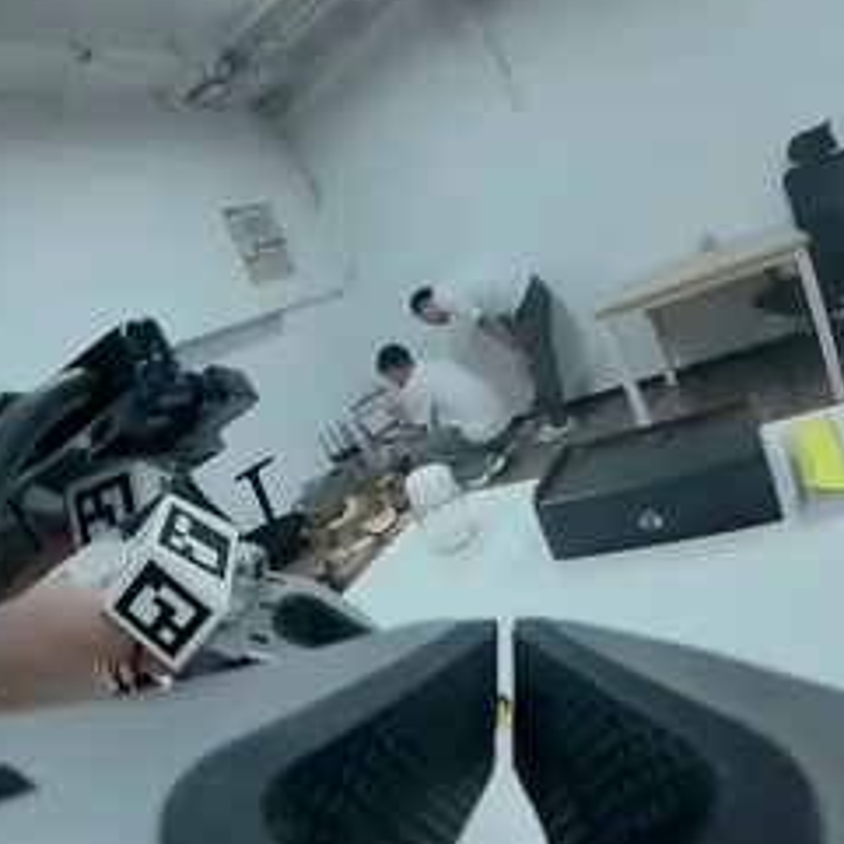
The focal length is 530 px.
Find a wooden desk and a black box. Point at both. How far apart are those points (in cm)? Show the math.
Wooden desk: at (705, 274), depth ~ 214.8 cm
Black box: at (660, 488), depth ~ 49.6 cm
Gap in the image plane ~ 84.2 cm
Depth gap = 214.8 - 49.6 = 165.2 cm
Distance = sqrt(gap in the image plane**2 + depth gap**2) = sqrt(84.2**2 + 165.2**2) = 185.4 cm
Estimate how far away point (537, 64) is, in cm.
298.5
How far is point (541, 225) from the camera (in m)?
3.276
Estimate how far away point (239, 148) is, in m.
3.335
